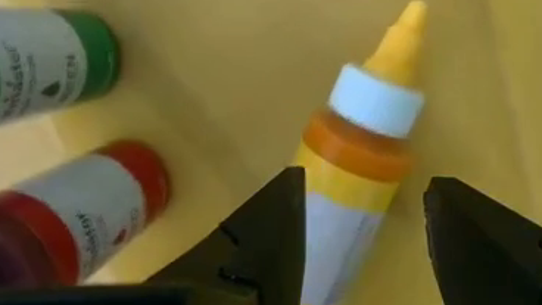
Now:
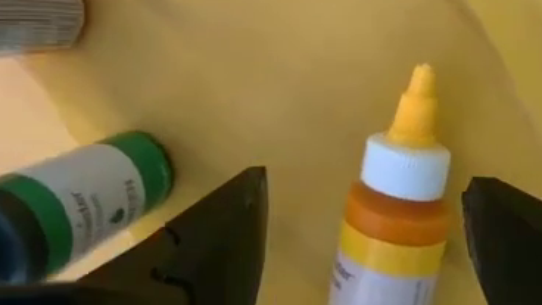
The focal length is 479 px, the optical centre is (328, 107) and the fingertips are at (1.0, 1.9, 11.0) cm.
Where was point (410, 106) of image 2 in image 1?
[397, 39]
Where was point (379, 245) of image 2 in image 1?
[335, 171]
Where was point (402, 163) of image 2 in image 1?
[375, 95]
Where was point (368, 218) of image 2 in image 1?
[330, 143]
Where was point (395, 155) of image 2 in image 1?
[370, 86]
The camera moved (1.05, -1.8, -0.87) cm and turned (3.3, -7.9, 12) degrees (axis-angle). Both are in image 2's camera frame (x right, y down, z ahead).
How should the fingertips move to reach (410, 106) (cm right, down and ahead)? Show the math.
Same point in image 1: (397, 39)
Lens distortion: small
Without the rotation = (397, 39) rotated by (-3.3, 7.9, -12) degrees = (452, 45)
Shift in y = 45 - 106 = -61 px
Pixels from centre = 45 - 107 = -62 px
Depth = (focal length * move down - pixels from centre * move ahead) / shift = (479 * (-1.8) - (-62) * (-0.87)) / (-61) = (-862.2 - 53.94) / (-61) = -916.14 / (-61) = 15.0 cm
Right of the camera = (x - centre x) * depth / focal length = (410 - 328) * 15.0 / 479 = 2.6 cm
Down from the camera = (y - centre y) * depth / focal length = (106 - 107) * 15.0 / 479 = 0.0 cm
From the fingertips = (right, down, depth) - fingertips = (2.6, 0.0, 15.0) - (1.0, 1.9, 11.0) = (1.6, -1.9, 4.0) cm
Would closing now pinch that exact spot? no
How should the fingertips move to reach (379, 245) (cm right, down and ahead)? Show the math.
Same point in image 1: (335, 171)
Lens distortion: small
Without the rotation = (335, 171) rotated by (-3.3, 7.9, -12) degrees = (418, 190)
Shift in y = 190 - 245 = -55 px
Pixels from centre = 190 - 107 = 83 px
Depth = (focal length * move down - pixels from centre * move ahead) / shift = (479 * (-1.8) - 83 * (-0.87)) / (-55) = (-862.2 - (-72.21)) / (-55) = -789.99 / (-55) = 14.4 cm
Right of the camera = (x - centre x) * depth / focal length = (379 - 328) * 14.4 / 479 = 1.5 cm
Down from the camera = (y - centre y) * depth / focal length = (245 - 107) * 14.4 / 479 = 4.1 cm
From the fingertips = (right, down, depth) - fingertips = (1.5, 4.1, 14.4) - (1.0, 1.9, 11.0) = (0.5, 2.2, 3.4) cm
Would closing now pinch that exact spot? no
